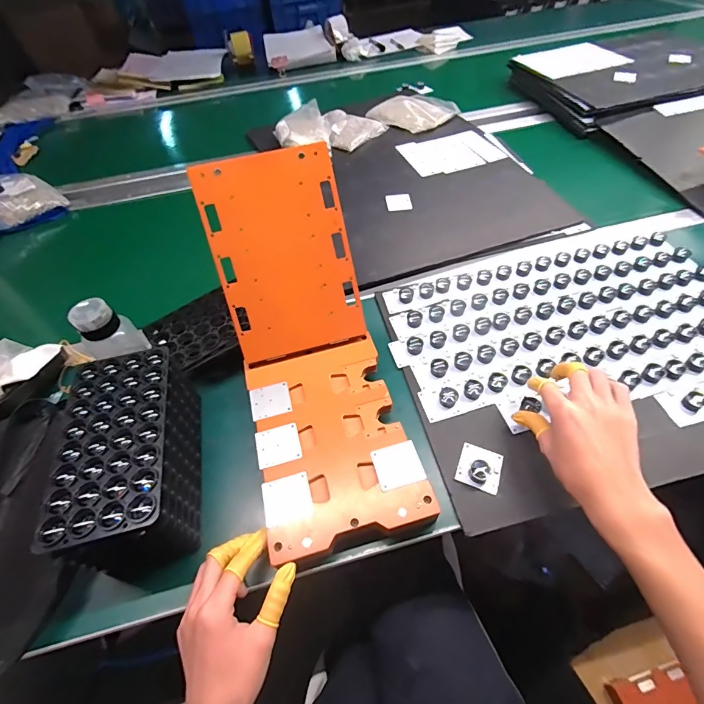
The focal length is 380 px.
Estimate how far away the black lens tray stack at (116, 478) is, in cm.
40.9
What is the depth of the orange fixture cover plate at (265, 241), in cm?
46.7
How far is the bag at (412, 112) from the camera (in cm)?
94.9
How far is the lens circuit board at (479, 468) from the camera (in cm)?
42.5
